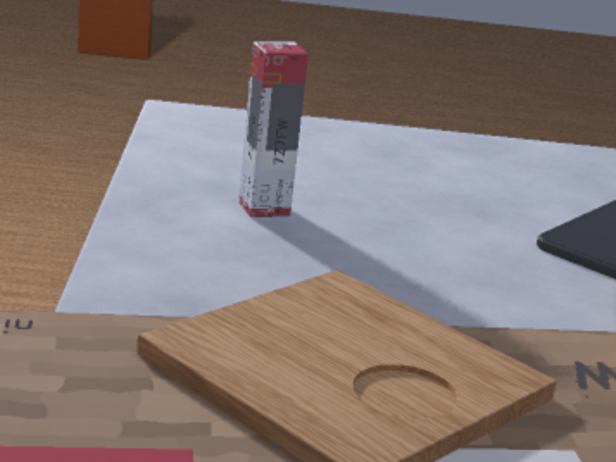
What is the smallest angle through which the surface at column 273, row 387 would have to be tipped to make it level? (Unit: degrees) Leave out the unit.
0
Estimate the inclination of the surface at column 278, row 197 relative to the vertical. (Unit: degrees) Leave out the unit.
0
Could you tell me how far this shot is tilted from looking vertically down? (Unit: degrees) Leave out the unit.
67
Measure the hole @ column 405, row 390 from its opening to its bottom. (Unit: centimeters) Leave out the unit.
0.4
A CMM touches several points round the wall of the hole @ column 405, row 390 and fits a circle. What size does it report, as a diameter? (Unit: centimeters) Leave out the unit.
4.9
